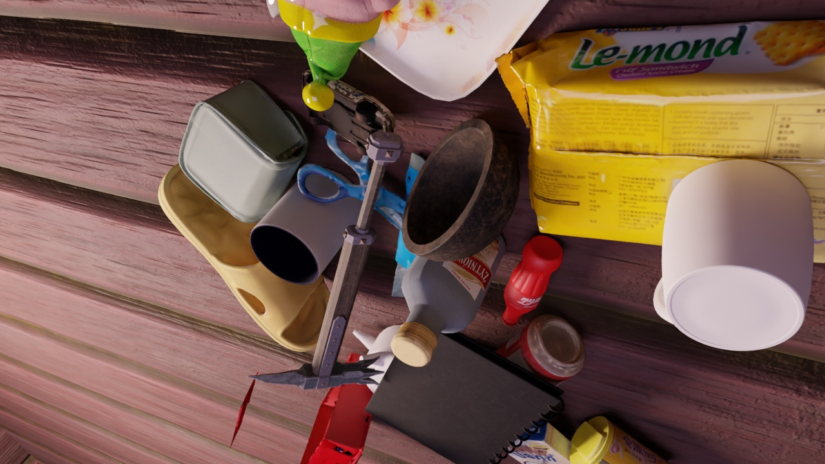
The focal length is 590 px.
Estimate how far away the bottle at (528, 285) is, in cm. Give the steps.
Endpoints: (553, 238), (505, 324)
Actual span ≈ 9.6 cm
Span in pixels = √((553 − 505)² + (324 − 238)²) = 98 px
Depth = focal length × actual span / span in pixels = 590 × 9.6 / 98 = 57.8 cm
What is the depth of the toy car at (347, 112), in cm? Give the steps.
Endpoints: (328, 84), (394, 127)
Actual span ≈ 7.1 cm
Span in pixels = √((394 − 328)² + (127 − 84)²) = 79 px
Depth = focal length × actual span / span in pixels = 590 × 7.1 / 79 = 53.0 cm
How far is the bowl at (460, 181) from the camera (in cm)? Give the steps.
Endpoints: (461, 123), (461, 259)
Actual span ≈ 11.2 cm
Span in pixels = 259 − 123 = 136 px
Depth = focal length × actual span / span in pixels = 590 × 11.2 / 136 = 48.6 cm
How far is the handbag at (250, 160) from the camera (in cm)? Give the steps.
Endpoints: (193, 108), (287, 186)
Actual span ≈ 12.4 cm
Span in pixels = √((287 − 193)² + (186 − 108)²) = 122 px
Depth = focal length × actual span / span in pixels = 590 × 12.4 / 122 = 60.0 cm
